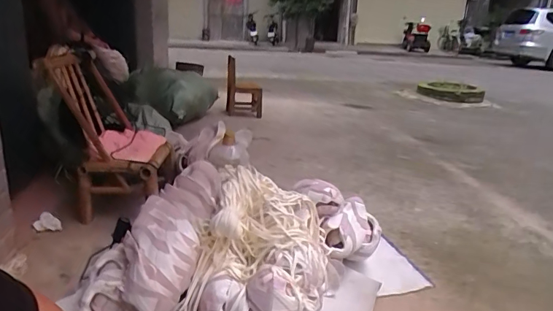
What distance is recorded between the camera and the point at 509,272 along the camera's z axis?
1.528 metres

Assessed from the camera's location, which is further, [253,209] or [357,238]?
[357,238]

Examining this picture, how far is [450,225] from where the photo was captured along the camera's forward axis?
6.491 feet

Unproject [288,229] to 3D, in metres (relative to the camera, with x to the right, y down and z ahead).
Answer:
(0.032, 0.199, 1.173)

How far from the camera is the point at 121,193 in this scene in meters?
1.534

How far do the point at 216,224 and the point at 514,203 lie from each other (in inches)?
67.69

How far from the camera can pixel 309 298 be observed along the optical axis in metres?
1.121

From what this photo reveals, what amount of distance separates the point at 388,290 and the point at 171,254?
2.326ft

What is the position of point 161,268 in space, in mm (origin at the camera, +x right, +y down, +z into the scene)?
(-277, 271, 1050)

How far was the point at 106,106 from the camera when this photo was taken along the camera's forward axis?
1.762 metres

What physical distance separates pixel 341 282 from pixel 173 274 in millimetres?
517

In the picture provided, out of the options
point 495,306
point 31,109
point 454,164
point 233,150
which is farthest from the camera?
point 454,164

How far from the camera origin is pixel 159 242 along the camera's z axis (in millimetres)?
1077

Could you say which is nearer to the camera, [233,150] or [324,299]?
[324,299]

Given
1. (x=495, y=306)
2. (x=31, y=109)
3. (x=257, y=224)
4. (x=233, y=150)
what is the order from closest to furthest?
1. (x=257, y=224)
2. (x=495, y=306)
3. (x=233, y=150)
4. (x=31, y=109)

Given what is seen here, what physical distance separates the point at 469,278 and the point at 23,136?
1825 millimetres

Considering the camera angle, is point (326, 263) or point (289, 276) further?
point (326, 263)

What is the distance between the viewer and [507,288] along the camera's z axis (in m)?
1.450

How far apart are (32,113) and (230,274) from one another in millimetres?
1258

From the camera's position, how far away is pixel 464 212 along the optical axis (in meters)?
1.986

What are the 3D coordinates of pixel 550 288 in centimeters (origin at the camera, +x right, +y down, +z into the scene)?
(91.7, 44.3, 146.0)

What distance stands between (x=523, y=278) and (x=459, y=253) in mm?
212

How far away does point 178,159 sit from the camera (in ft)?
5.873
